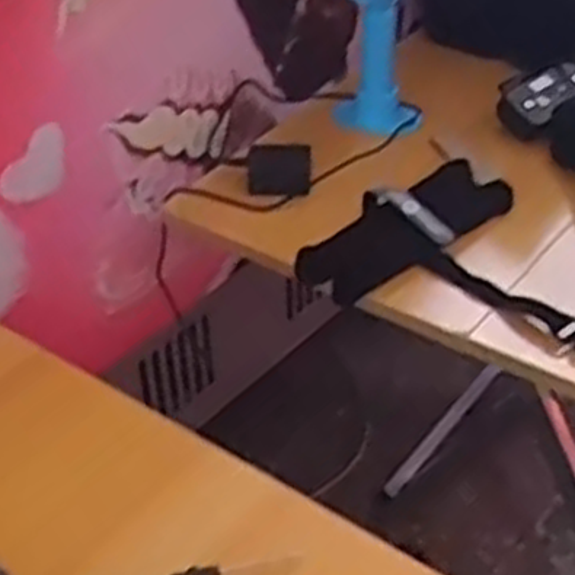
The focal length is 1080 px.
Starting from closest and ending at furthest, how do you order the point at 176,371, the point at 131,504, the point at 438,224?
the point at 131,504
the point at 438,224
the point at 176,371

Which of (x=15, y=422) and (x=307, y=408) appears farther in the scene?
(x=307, y=408)

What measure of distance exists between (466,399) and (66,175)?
0.706 m

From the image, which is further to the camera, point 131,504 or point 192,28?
point 192,28

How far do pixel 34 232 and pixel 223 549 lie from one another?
1.252 ft

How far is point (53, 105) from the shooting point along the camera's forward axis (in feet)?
2.754

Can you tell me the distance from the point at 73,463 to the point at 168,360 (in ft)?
2.133

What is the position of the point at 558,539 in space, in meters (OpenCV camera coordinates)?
(0.347, 0.323, 1.384)

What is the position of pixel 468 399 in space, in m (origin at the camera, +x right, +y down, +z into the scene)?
(0.234, 0.145, 1.399)

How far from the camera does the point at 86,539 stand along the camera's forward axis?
602 millimetres

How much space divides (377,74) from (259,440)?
65.1 cm

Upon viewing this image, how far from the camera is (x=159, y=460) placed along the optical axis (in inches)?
25.31

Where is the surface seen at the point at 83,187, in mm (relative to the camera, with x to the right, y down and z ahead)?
(-172, -85, 906)

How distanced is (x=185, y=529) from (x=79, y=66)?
1.333 ft

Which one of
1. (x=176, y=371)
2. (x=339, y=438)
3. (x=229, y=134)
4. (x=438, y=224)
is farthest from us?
(x=339, y=438)

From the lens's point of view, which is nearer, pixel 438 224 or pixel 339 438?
pixel 438 224

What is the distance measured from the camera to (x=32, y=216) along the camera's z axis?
0.868 m

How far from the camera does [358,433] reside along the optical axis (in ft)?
4.883

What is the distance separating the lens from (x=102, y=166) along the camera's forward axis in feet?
2.995

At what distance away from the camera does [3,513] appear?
0.625m

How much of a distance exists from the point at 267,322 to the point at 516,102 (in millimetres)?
536

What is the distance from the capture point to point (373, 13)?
0.971m

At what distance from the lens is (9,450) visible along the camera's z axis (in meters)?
0.656
